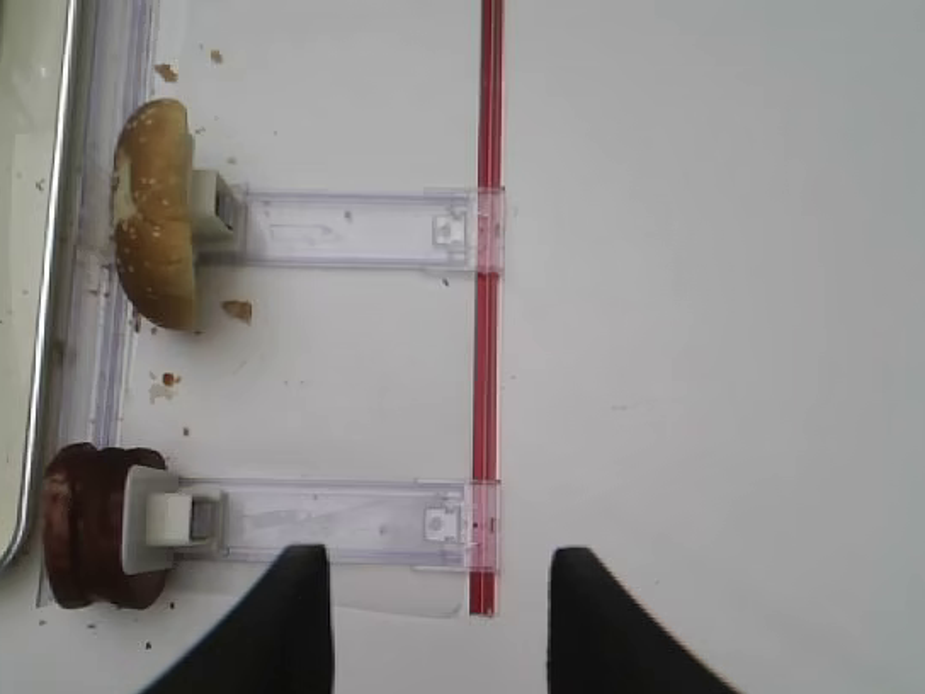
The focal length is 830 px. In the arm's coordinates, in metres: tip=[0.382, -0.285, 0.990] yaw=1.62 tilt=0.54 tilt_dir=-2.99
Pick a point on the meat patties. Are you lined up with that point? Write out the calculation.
Meat patties: at (89, 528)
Going straight down, the gripper lands at: (467, 548)
Offset right in the picture ~ -0.135 m
Offset up in the picture ~ 0.009 m
Picture right, in the arm's axes = (cos(yaw), sin(yaw)) = (cos(1.62), sin(1.62)) = (-0.049, 0.999)
Picture up, in the arm's axes = (-sin(yaw), cos(yaw)) = (-0.999, -0.049)
Move = offset right * picture right + offset up * picture up = -0.135 * (-0.049, 0.999) + 0.009 * (-0.999, -0.049) = (-0.002, -0.135) m
New position = tip + move = (0.382, -0.285) + (-0.002, -0.135) = (0.380, -0.420) m
Distance to move = sqrt((-0.002)**2 + (-0.135)**2) = 0.135 m
Lined up (within 0.02 m)? 0.135 >= 0.02, so no
